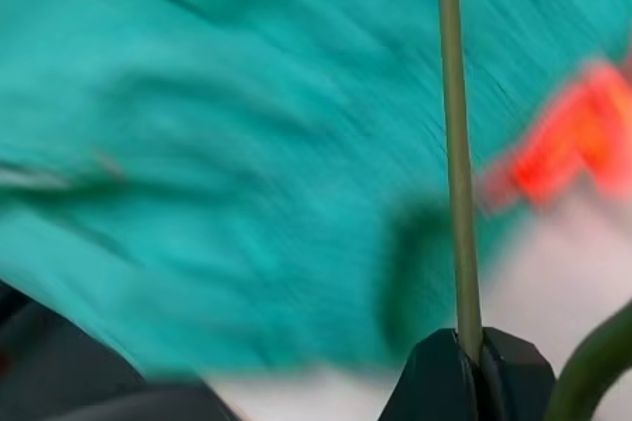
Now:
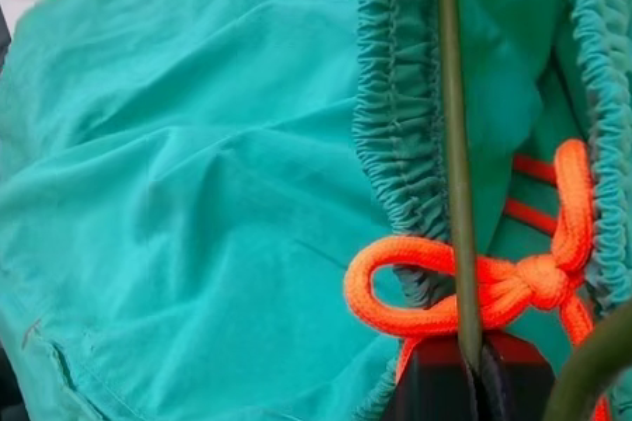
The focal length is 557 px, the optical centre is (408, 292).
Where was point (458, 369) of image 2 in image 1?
on the gripper
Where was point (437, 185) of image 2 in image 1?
moved
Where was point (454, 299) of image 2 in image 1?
moved
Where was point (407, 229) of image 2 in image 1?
moved
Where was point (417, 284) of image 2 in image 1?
moved
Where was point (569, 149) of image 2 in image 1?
moved
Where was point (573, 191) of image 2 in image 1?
moved
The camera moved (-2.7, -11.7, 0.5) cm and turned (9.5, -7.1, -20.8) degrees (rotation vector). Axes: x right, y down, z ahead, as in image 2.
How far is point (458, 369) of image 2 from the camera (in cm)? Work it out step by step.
Match in image 1: it moves with the camera, so can't triangulate
Depth ≈ 7.6 cm
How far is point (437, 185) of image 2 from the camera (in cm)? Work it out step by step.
Match in image 1: it moved, so can't triangulate
Depth ≈ 9.7 cm
